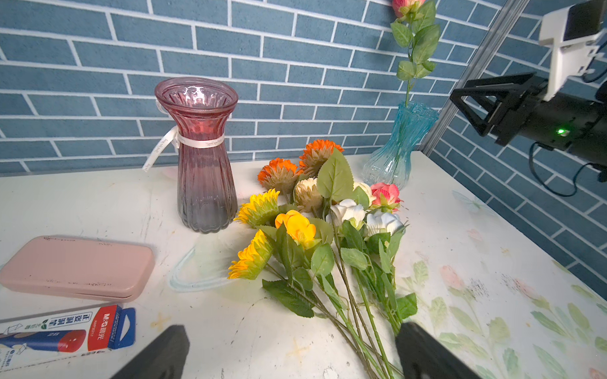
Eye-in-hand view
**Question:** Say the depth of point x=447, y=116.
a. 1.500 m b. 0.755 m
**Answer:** b

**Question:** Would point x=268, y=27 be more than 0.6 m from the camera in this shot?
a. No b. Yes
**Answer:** a

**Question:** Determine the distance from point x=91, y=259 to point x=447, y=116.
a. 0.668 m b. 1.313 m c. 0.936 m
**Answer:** c

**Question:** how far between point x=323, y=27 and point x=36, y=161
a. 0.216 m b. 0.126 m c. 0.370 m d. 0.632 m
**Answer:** d

